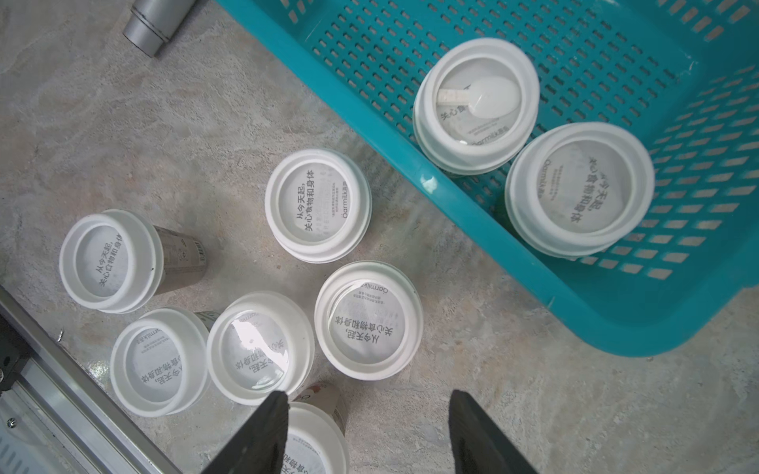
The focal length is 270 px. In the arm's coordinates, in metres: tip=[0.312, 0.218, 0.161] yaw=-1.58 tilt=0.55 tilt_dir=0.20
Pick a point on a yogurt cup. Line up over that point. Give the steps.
Yogurt cup: at (125, 260)
Spot straight below the gripper: (385, 341)
Offset right in the image: about -0.190 m
Offset up in the image: about 0.047 m
Image right, in the arm's axes = (cos(yaw), sin(yaw)) = (cos(-1.58), sin(-1.58)) = (-0.009, -1.000)
Image up, in the arm's axes = (-sin(yaw), cos(yaw)) = (1.000, -0.009)
Move = offset right * image right + offset up * image up = -0.190 * (-0.009, -1.000) + 0.047 * (1.000, -0.009) = (0.049, 0.190) m
Goal = tip + move = (0.312, 0.218) + (0.049, 0.190) = (0.361, 0.408) m
Length of the move = sqrt(0.049^2 + 0.190^2) = 0.196 m
Lined up to begin with (within 0.02 m)? 0.196 >= 0.02, so no
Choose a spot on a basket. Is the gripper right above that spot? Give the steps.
Basket: at (649, 66)
Spot straight below the gripper: (385, 341)
Offset right in the image: about 0.212 m
Offset up in the image: about 0.202 m
Image right, in the arm's axes = (cos(yaw), sin(yaw)) = (cos(-1.58), sin(-1.58)) = (-0.009, -1.000)
Image up, in the arm's axes = (-sin(yaw), cos(yaw)) = (1.000, -0.009)
Move = offset right * image right + offset up * image up = 0.212 * (-0.009, -1.000) + 0.202 * (1.000, -0.009) = (0.200, -0.214) m
Goal = tip + move = (0.312, 0.218) + (0.200, -0.214) = (0.512, 0.004) m
Length of the move = sqrt(0.200^2 + (-0.214)^2) = 0.293 m
Lined up (within 0.02 m)? 0.293 >= 0.02, so no
